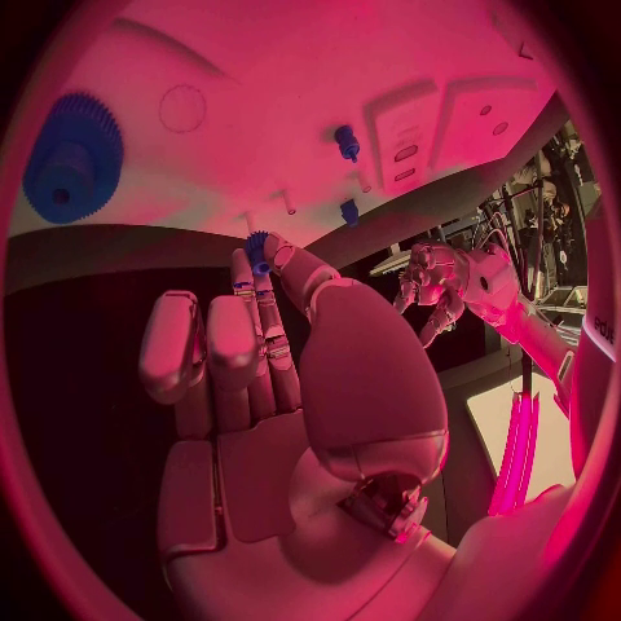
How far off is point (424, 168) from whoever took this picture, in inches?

approximately 5.9in

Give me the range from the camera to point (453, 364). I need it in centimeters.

approximately 221.1cm

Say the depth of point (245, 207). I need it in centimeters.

approximately 14.4cm

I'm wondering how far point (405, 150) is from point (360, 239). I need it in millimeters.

approximately 288mm

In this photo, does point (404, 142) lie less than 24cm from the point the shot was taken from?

yes

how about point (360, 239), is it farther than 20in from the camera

no

